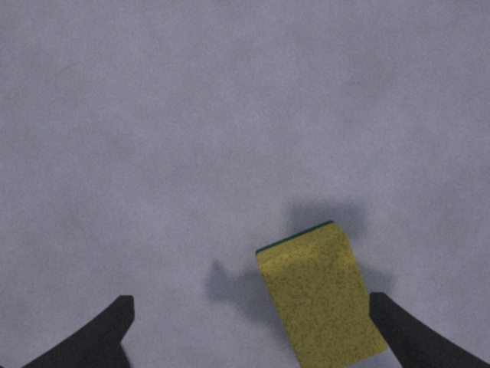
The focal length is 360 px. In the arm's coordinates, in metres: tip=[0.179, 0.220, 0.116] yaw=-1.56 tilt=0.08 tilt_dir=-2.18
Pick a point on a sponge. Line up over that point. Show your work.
Sponge: at (320, 297)
Where the gripper would land: (239, 216)
Offset right in the image ~ 0.054 m
Offset up in the image ~ -0.052 m
Image right, in the arm's axes = (cos(yaw), sin(yaw)) = (cos(-1.56), sin(-1.56)) = (0.011, -1.000)
Image up, in the arm's axes = (-sin(yaw), cos(yaw)) = (1.000, 0.011)
Move = offset right * image right + offset up * image up = 0.054 * (0.011, -1.000) + (-0.052) * (1.000, 0.011) = (-0.051, -0.055) m
Goal = tip + move = (0.179, 0.220) + (-0.051, -0.055) = (0.128, 0.165) m
Length of the move = sqrt((-0.051)**2 + (-0.055)**2) = 0.075 m
Already lined up (within 0.02 m)? 0.075 >= 0.02, so no
